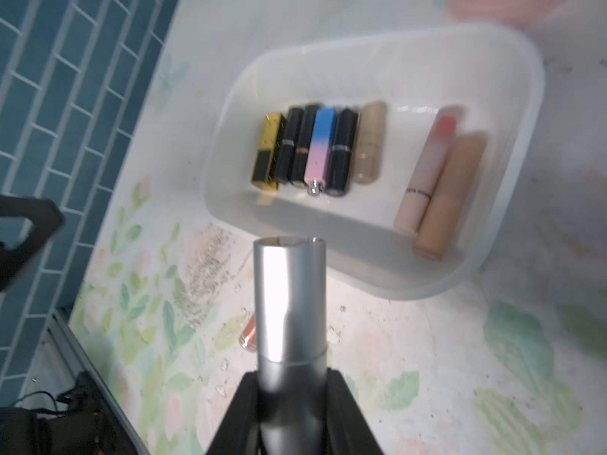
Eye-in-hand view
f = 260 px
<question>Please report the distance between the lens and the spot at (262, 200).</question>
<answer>The spot at (262, 200) sits about 30.8 centimetres away.</answer>
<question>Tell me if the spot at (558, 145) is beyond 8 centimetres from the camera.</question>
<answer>Yes.</answer>
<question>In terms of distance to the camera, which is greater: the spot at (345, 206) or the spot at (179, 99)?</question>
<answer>The spot at (179, 99), I'd say.</answer>
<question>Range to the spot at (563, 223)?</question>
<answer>It's 17.9 centimetres away.</answer>
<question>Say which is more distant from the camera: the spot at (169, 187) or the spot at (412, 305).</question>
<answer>The spot at (169, 187) is the more distant one.</answer>
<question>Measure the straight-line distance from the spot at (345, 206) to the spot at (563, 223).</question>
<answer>I get 15.0 centimetres.</answer>
